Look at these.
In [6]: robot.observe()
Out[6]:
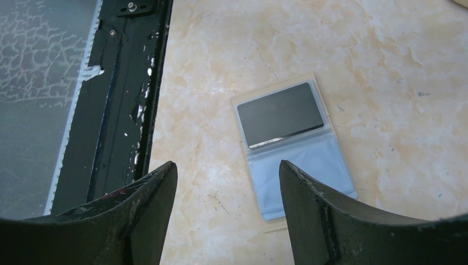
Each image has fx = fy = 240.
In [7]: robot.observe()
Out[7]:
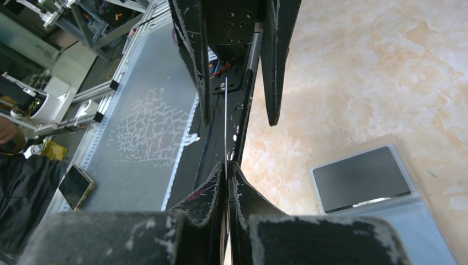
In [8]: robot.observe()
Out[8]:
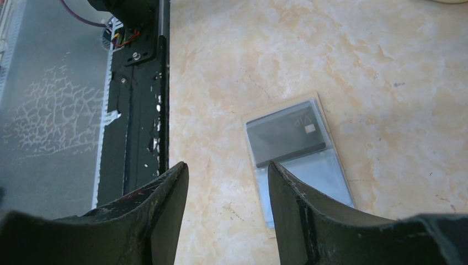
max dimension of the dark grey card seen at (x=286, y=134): 9 centimeters
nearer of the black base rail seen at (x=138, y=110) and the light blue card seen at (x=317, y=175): the light blue card
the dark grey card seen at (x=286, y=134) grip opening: 6 centimeters
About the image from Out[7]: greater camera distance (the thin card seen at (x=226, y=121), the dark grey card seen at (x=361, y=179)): the thin card
